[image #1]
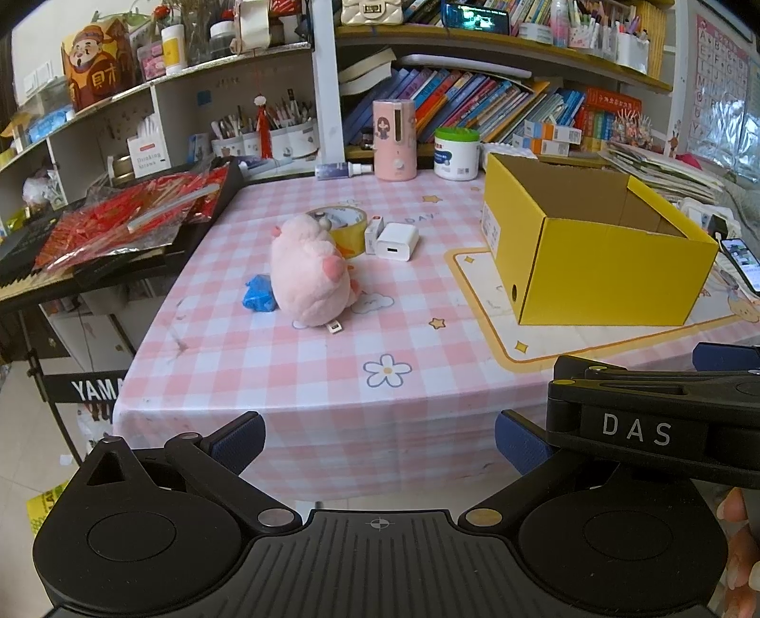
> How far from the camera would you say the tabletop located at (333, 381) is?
29.5 cm
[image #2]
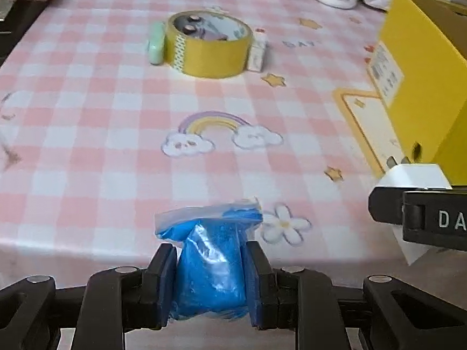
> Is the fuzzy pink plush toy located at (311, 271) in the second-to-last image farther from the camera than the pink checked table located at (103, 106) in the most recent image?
no
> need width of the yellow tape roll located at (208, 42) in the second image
8.8 cm
